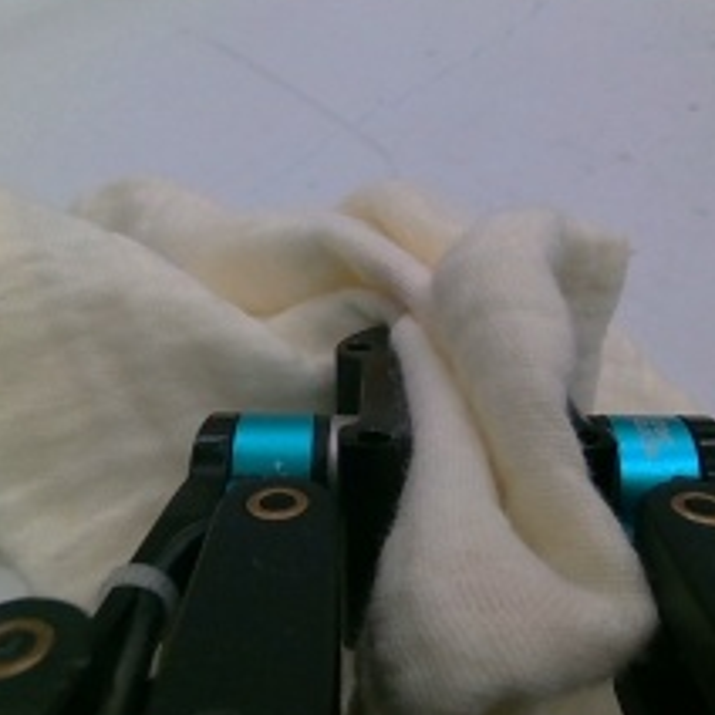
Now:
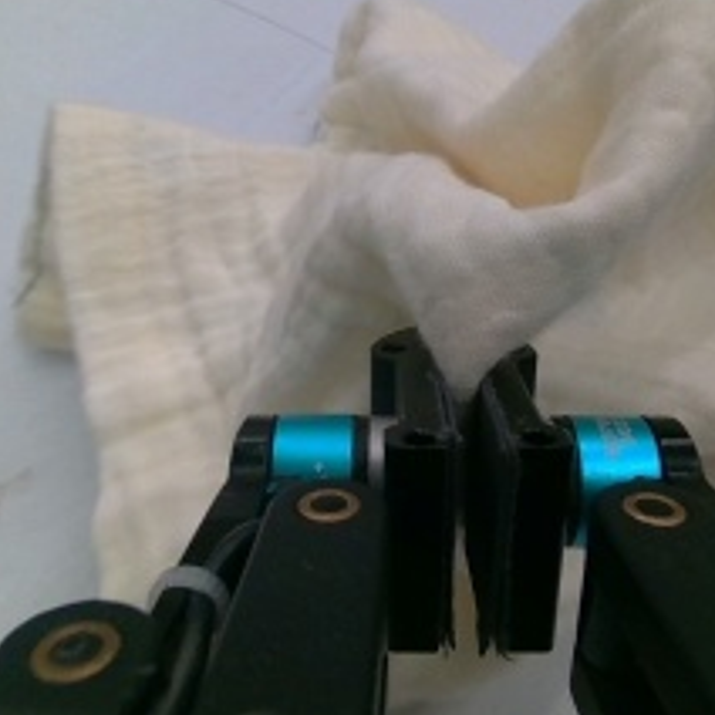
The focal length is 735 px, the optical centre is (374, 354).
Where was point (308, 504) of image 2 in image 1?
on the gripper
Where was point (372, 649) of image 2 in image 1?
on the gripper
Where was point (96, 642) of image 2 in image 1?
on the gripper
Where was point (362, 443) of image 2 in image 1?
on the gripper
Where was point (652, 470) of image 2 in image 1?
on the gripper
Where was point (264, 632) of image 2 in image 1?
on the gripper
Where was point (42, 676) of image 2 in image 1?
on the gripper
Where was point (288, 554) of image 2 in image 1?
on the gripper
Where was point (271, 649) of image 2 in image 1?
on the gripper
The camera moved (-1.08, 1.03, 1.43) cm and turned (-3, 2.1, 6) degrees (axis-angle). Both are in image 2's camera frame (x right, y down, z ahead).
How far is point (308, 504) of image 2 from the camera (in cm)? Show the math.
Match in image 1: it moves with the camera, so can't triangulate
Estimated depth ~ 7.2 cm
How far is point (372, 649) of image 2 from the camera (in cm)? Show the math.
Match in image 1: it moves with the camera, so can't triangulate
Estimated depth ~ 5.4 cm
